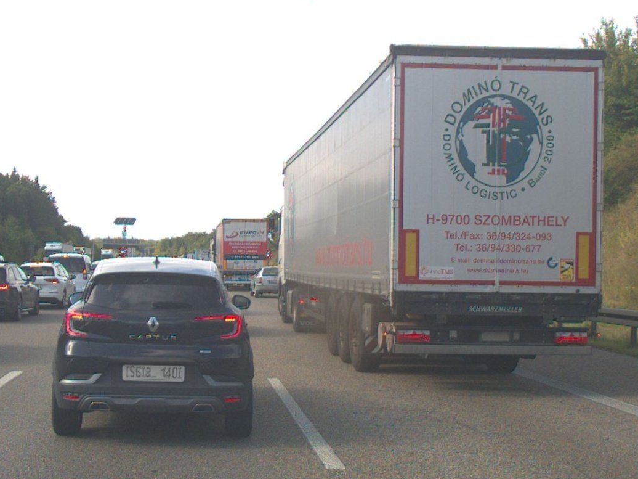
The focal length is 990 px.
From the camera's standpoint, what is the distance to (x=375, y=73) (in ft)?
38.8

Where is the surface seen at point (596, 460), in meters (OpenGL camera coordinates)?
(2.23, -1.70, -8.23)

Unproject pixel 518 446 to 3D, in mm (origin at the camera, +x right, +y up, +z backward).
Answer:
(1715, -1710, -8771)

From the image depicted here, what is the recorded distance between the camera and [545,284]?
12.0 meters

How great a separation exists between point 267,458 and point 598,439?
3.23 m

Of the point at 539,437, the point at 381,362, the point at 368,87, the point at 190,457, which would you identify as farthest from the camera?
the point at 381,362

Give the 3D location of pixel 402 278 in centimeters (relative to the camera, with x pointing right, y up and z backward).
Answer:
(95, -43, -1158)

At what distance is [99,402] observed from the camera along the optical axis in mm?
8141

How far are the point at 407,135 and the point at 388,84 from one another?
625 mm

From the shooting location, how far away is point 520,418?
34.1 ft

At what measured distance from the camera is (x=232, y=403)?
8348mm

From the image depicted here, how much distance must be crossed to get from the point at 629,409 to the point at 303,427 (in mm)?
4074

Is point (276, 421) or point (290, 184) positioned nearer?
point (276, 421)

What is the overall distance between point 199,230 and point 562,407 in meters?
45.6

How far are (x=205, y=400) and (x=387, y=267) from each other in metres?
4.26

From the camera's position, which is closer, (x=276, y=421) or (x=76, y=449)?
(x=76, y=449)

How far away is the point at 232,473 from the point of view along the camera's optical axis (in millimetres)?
7933

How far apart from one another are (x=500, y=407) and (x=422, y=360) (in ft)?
16.5

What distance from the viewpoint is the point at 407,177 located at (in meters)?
11.9

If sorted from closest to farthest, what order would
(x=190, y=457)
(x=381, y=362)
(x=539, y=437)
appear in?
1. (x=190, y=457)
2. (x=539, y=437)
3. (x=381, y=362)

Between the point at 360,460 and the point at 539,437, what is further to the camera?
the point at 539,437

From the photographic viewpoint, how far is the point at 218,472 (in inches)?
308

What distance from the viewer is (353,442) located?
8698mm
